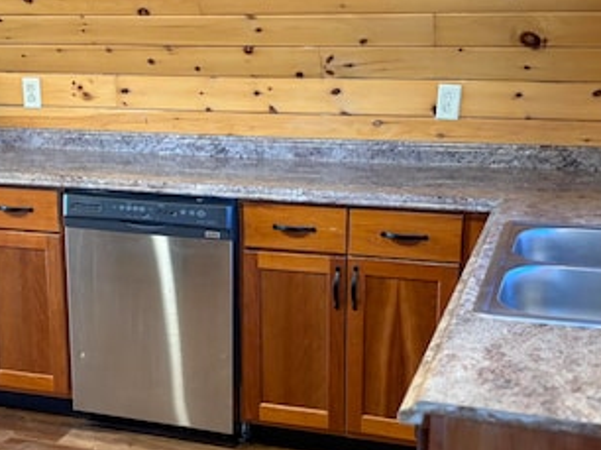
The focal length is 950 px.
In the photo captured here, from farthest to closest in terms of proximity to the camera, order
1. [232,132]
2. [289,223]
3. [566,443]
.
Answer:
[232,132] > [289,223] > [566,443]

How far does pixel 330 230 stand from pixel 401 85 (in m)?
0.67

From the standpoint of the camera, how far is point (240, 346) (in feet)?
10.2

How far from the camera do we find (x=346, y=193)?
2.90 meters

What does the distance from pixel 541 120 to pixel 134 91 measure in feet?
4.85

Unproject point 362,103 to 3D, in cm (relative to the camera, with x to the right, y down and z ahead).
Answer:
(22, -43, 336)

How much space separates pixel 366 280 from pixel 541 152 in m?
0.79

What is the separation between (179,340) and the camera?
3.12m

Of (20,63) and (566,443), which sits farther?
(20,63)

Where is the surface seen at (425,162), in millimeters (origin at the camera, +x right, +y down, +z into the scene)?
(431, -218, 3342)

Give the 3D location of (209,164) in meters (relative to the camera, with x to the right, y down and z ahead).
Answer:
(-0.33, -0.22, 3.39)

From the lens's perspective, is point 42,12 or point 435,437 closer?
point 435,437

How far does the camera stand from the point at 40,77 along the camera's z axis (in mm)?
3672

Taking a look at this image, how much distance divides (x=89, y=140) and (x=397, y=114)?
121 cm

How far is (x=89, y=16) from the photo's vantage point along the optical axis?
3429mm

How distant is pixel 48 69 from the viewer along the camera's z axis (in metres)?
3.65

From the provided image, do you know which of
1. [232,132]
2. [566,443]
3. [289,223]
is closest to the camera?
[566,443]

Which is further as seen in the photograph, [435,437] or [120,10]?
[120,10]

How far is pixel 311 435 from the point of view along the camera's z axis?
318cm

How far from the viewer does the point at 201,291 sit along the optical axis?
306 cm

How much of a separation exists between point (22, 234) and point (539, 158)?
177 centimetres

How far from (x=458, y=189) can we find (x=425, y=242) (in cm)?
20

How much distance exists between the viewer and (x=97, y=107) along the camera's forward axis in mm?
3639
